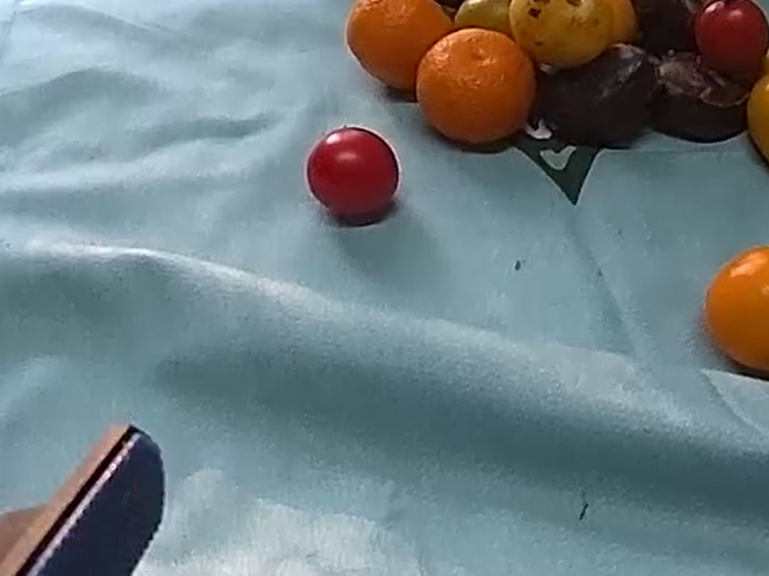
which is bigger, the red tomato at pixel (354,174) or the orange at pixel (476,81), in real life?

The orange

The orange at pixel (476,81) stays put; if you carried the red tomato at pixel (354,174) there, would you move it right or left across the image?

Right

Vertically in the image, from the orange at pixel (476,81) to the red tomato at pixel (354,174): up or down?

Down

